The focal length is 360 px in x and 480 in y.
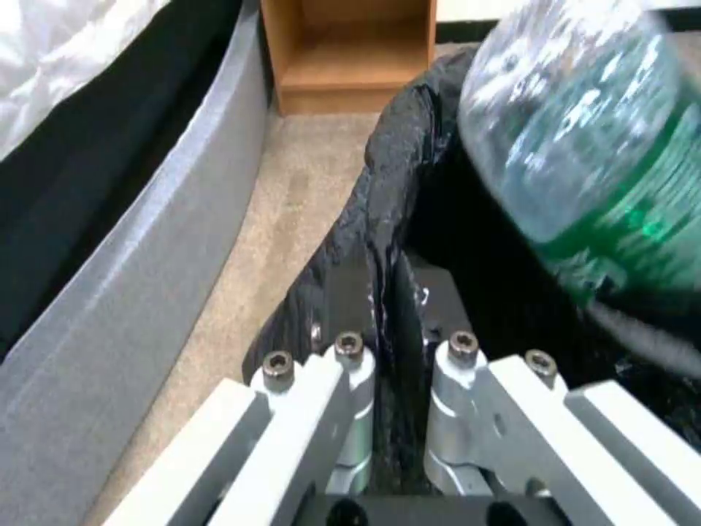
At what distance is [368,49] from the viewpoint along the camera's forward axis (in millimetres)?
992

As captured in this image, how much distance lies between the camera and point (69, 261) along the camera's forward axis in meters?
0.432

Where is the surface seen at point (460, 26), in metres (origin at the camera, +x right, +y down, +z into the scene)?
(0.340, -0.541, 1.084)

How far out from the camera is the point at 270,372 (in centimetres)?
8.6

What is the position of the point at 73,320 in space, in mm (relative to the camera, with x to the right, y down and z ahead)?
(-320, 50, 412)

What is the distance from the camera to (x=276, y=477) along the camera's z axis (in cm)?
6.1

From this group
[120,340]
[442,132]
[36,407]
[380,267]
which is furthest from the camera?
[120,340]

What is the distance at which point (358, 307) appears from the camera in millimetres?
101

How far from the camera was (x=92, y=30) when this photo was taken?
1.342 feet

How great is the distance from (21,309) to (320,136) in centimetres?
64.9

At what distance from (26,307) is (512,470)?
1.653 feet

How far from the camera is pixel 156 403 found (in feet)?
1.786

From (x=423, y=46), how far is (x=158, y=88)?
69.1 centimetres

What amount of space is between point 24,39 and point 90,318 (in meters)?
0.227

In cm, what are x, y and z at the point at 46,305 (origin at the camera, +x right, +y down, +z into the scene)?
(-35.3, 3.7, 41.3)

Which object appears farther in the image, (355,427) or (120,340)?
(120,340)

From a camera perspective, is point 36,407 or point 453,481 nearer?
point 453,481

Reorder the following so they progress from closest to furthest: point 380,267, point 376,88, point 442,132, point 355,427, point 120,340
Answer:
1. point 355,427
2. point 380,267
3. point 442,132
4. point 120,340
5. point 376,88

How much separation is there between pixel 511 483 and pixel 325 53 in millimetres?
1048

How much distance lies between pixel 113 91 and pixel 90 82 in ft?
0.117

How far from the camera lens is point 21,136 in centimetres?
35.3

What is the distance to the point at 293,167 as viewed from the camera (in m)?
0.844

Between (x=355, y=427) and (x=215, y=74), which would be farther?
(x=215, y=74)
